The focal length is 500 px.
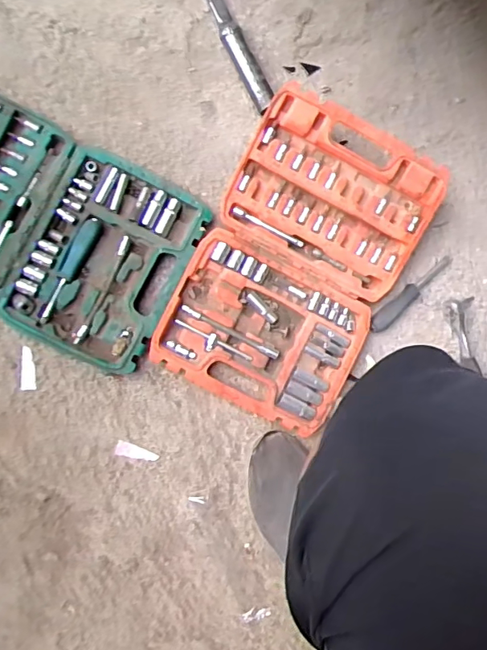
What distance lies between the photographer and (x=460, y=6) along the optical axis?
29.33 inches

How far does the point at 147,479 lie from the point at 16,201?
1.300 ft

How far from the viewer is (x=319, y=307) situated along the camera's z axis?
26.51 inches

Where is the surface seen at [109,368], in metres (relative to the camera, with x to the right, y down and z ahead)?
(-0.175, 0.057, 0.660)

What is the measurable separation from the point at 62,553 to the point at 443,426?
0.604m

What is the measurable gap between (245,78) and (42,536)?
66.7 cm

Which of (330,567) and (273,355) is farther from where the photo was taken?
(273,355)

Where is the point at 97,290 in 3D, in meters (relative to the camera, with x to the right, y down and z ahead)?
(-0.190, -0.046, 0.656)

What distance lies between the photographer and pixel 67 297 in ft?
2.170

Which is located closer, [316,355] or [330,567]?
[330,567]

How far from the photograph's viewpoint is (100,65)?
675 mm

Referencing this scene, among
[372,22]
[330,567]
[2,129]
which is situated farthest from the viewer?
[372,22]

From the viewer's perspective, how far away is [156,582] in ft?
2.183

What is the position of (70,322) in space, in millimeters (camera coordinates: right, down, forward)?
(-233, -3, 678)

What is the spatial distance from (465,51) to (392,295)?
15.15 inches

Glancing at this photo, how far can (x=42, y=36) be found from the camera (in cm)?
66.9

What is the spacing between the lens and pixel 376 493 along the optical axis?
0.236 meters

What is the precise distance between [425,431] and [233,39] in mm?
641

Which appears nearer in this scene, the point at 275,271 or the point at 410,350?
the point at 410,350

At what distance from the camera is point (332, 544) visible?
0.254 m

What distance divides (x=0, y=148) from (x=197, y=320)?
0.335 metres

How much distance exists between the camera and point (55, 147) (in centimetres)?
65.8

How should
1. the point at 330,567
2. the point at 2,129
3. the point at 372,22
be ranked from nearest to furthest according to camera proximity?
the point at 330,567 → the point at 2,129 → the point at 372,22
